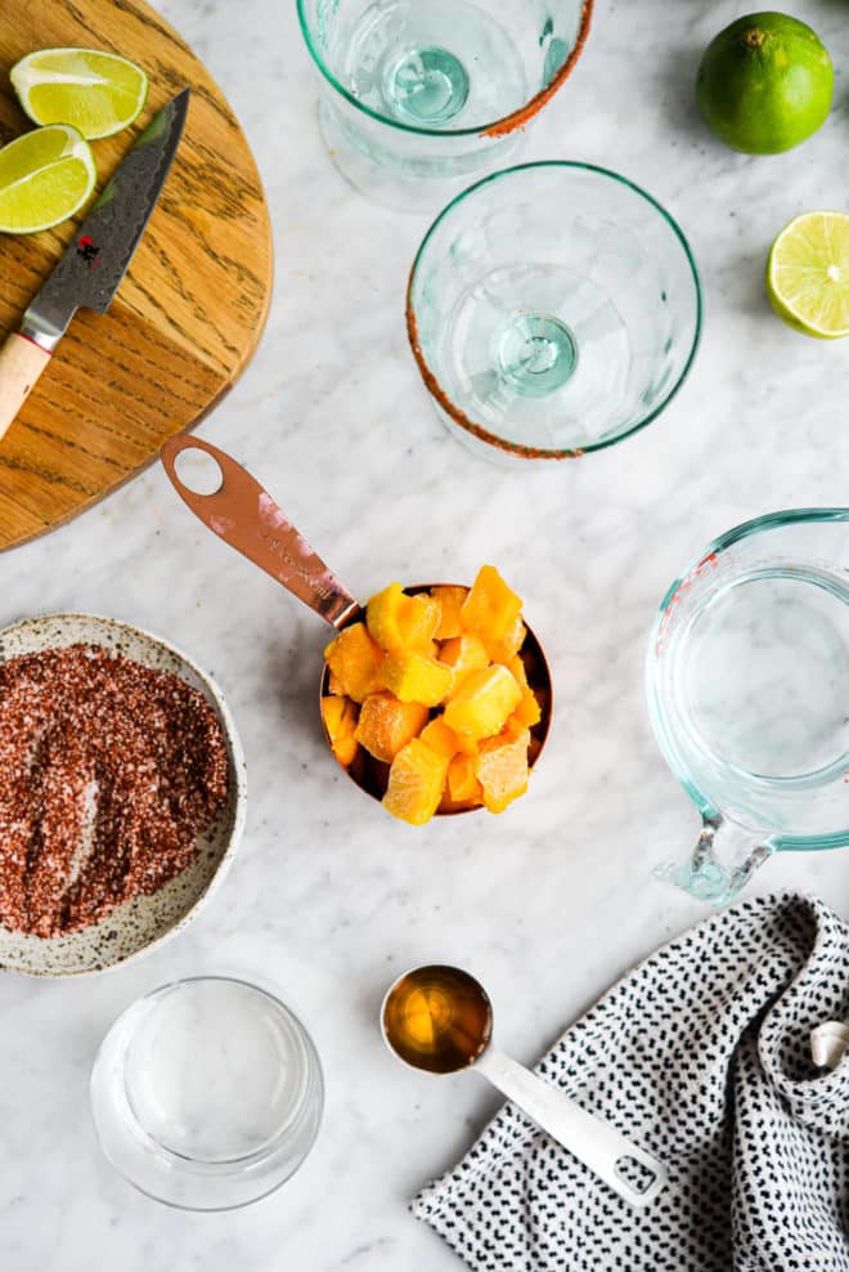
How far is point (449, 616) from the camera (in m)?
0.808
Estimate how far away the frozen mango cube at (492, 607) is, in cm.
79.1
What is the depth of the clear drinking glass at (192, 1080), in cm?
83.8
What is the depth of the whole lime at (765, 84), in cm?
80.7
